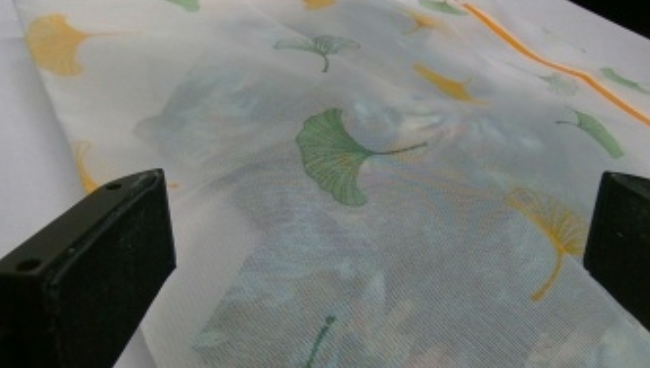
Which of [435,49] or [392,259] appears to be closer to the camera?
[392,259]

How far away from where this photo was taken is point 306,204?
21.1cm

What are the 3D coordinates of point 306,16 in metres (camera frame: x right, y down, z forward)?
(-0.016, -0.146, 0.369)

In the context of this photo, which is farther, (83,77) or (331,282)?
(83,77)

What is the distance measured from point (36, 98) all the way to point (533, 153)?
1.005ft

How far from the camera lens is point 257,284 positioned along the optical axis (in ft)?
0.59

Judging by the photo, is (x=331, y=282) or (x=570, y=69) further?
(x=570, y=69)

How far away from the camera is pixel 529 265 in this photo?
21.1 cm

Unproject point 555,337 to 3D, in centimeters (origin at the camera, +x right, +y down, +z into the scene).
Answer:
(10.2, 6.8, 18.6)

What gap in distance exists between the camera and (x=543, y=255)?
0.714ft

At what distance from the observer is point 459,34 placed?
42.3 centimetres

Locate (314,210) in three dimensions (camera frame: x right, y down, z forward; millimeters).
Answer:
(-5, 13, 209)

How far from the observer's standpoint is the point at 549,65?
0.41m

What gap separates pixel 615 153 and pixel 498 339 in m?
0.21

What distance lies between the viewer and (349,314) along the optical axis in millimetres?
171

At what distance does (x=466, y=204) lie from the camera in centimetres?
22.7

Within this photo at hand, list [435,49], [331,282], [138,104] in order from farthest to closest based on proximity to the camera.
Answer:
1. [435,49]
2. [138,104]
3. [331,282]

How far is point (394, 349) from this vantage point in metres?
0.17

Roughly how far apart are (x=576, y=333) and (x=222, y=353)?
154 millimetres

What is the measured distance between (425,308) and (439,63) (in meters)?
0.24

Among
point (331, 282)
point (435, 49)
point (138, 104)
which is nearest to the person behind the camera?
point (331, 282)

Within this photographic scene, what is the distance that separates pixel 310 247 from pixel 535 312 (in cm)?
10.8

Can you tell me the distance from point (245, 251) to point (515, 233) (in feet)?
0.46
